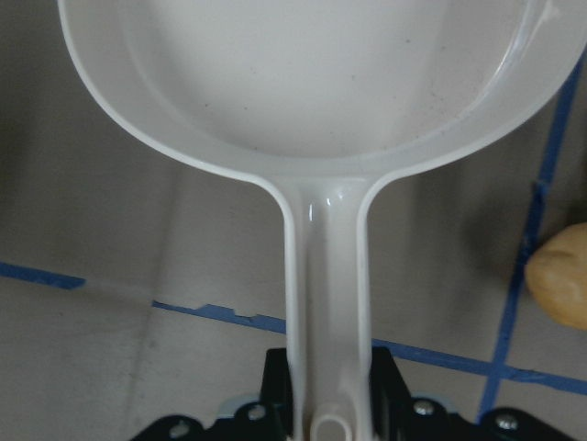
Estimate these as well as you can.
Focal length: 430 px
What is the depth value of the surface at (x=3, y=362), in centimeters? 34.2
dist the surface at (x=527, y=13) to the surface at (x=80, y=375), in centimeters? 38.0
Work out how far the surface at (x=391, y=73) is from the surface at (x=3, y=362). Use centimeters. 36.4
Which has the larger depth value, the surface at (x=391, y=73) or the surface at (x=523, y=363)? surface at (x=523, y=363)
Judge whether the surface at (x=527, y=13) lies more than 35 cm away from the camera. no
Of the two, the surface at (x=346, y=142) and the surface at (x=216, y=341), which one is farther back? surface at (x=216, y=341)
